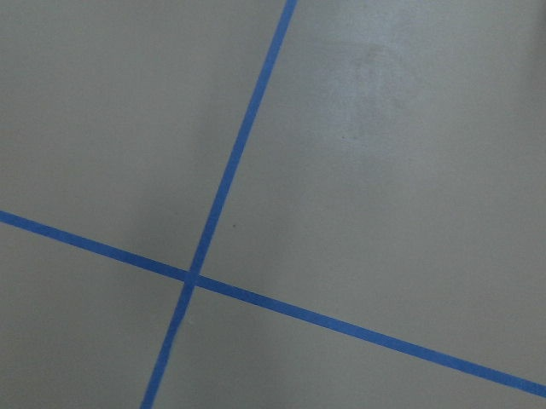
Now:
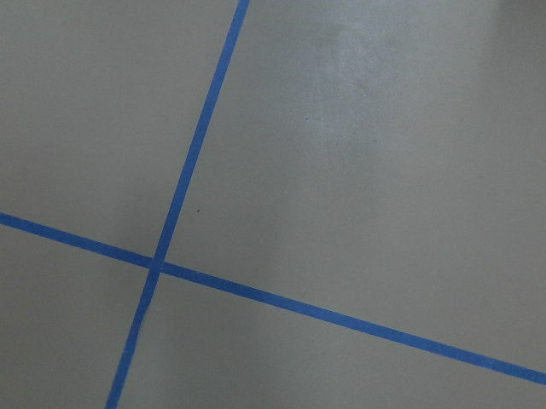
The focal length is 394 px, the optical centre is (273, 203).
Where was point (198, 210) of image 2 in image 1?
[234, 225]
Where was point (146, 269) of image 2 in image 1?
[181, 282]
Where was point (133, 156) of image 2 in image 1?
[172, 170]
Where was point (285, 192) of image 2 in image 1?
[320, 209]
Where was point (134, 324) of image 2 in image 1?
[168, 336]
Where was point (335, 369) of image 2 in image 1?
[367, 389]
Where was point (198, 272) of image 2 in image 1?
[232, 286]
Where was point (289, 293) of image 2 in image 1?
[323, 311]
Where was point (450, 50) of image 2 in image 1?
[488, 73]
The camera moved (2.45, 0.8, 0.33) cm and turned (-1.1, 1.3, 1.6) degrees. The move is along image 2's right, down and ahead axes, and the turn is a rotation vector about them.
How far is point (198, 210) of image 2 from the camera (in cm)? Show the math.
Match in image 1: (234, 225)
Lens distortion: small
With the camera's turn undone = (234, 225) rotated by (1.1, -1.3, -1.6) degrees = (226, 219)
Disparity in x = 226 - 198 = 28 px
Pixels from centre = 226 - 273 = -47 px
Depth = (focal length * move right - pixels from centre * move ahead) / disparity = (394 * 2.45 - (-47) * 0.33) / 28 = (965.3 - (-15.51)) / 28 = 980.81 / 28 = 35.0 cm
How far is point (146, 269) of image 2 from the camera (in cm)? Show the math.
Match in image 1: (181, 282)
Lens distortion: small
With the camera's turn undone = (181, 282) rotated by (1.1, -1.3, -1.6) degrees = (174, 277)
Disparity in x = 174 - 146 = 28 px
Pixels from centre = 174 - 273 = -99 px
Depth = (focal length * move right - pixels from centre * move ahead) / disparity = (394 * 2.45 - (-99) * 0.33) / 28 = (965.3 - (-32.67)) / 28 = 997.97 / 28 = 35.6 cm
